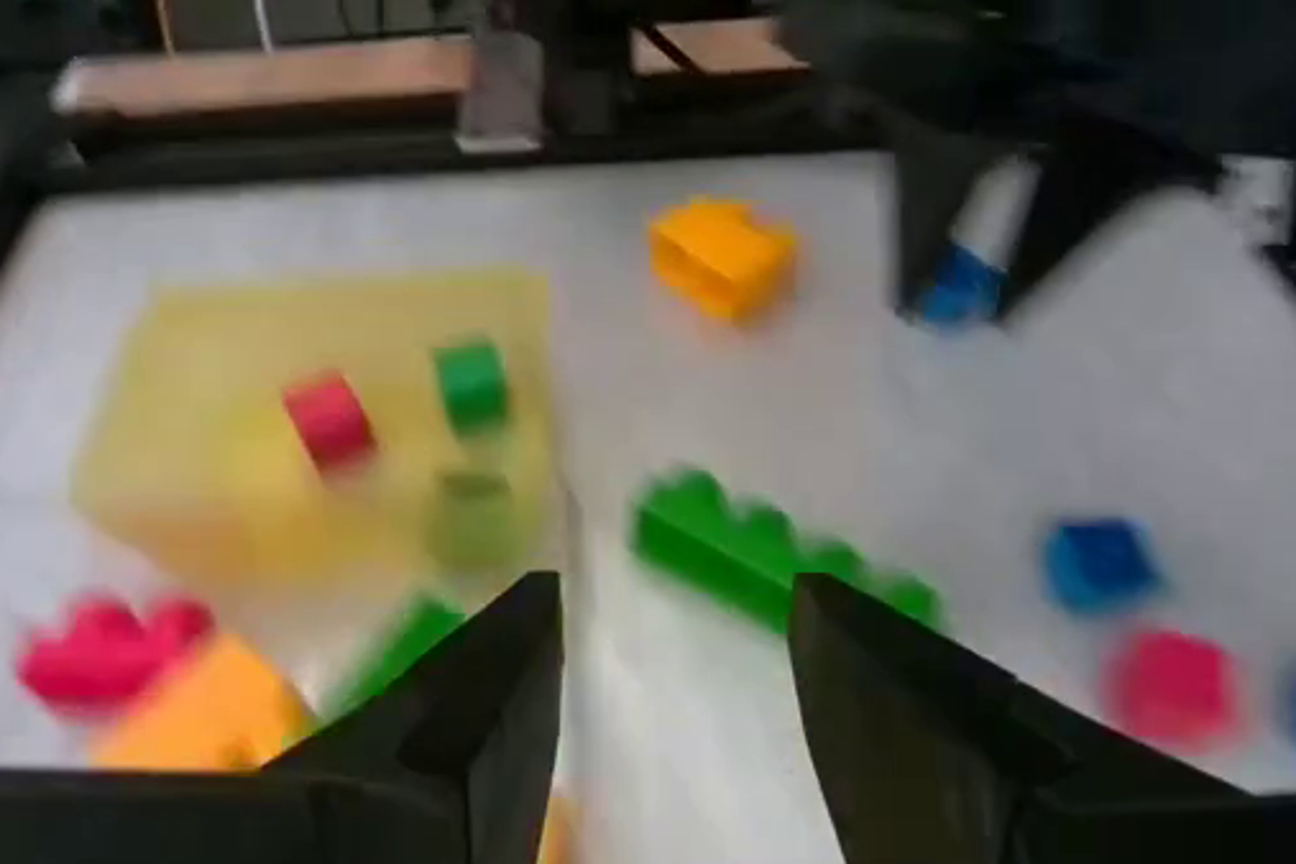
> Estimate the small green block at (474, 387)'s real width, not how big it looks in the image.
About 29 mm
> How far off is the small green block at (474, 387) from the blue block at (1097, 563)?
About 270 mm
